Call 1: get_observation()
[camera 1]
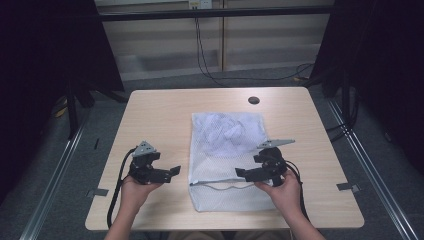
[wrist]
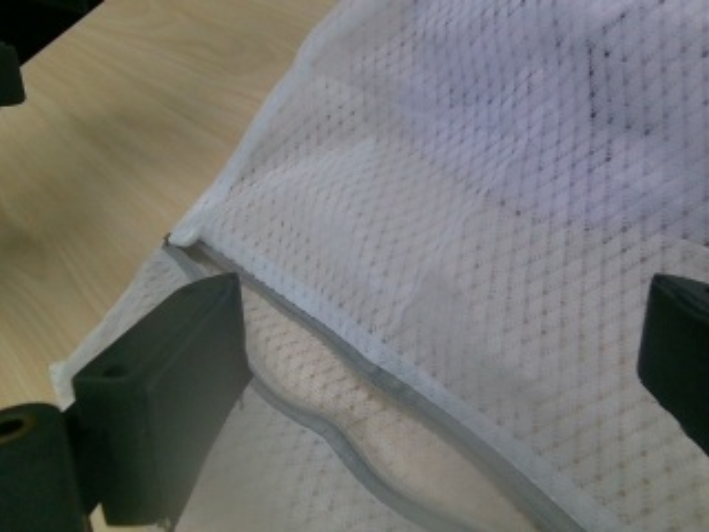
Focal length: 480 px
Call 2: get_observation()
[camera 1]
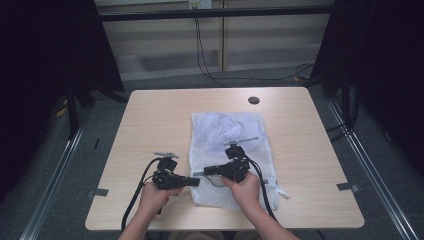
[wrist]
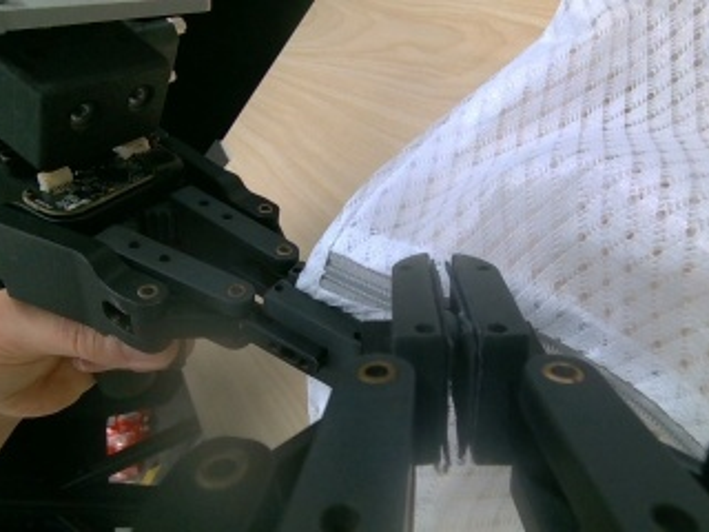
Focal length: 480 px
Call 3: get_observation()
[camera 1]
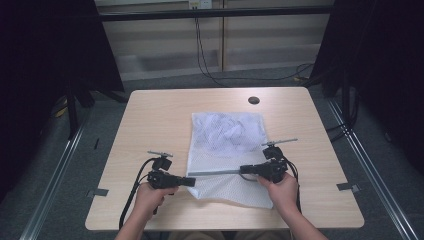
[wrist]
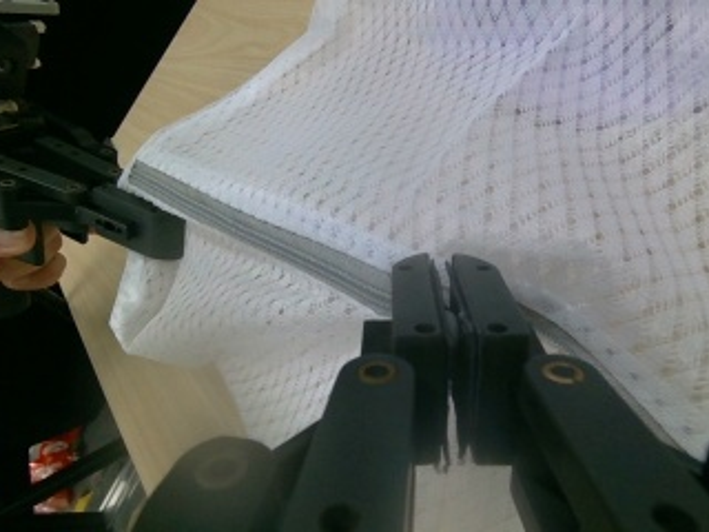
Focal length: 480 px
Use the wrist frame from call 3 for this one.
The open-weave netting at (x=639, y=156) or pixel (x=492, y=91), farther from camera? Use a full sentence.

From the camera's viewpoint, the farther of the open-weave netting at (x=639, y=156) and pixel (x=492, y=91) is pixel (x=492, y=91).

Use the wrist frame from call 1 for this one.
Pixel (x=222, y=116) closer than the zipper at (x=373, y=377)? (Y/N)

N

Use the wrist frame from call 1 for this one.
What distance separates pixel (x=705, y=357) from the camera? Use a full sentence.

Seen from the camera, pixel (x=705, y=357) lies at a depth of 7.2 cm.

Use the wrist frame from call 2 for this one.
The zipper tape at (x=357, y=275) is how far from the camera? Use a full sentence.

Measured from the camera, the zipper tape at (x=357, y=275) is 11.2 cm away.

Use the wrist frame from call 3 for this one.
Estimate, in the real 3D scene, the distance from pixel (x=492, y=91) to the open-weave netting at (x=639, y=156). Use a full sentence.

Taking depth into account, pixel (x=492, y=91) and the open-weave netting at (x=639, y=156) are 6.0 cm apart.

